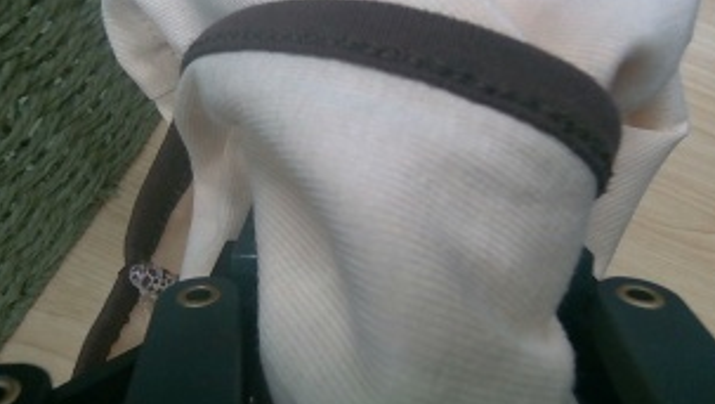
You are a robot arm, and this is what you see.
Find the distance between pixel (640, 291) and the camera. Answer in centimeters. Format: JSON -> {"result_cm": 7.8}
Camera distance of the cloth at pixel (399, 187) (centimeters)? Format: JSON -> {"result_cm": 5.7}
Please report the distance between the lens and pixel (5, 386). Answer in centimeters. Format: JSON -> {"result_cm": 6.2}
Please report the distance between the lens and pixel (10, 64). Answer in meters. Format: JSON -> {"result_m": 0.149}
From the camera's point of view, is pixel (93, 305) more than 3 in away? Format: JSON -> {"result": true}
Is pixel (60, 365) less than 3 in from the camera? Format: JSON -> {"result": false}
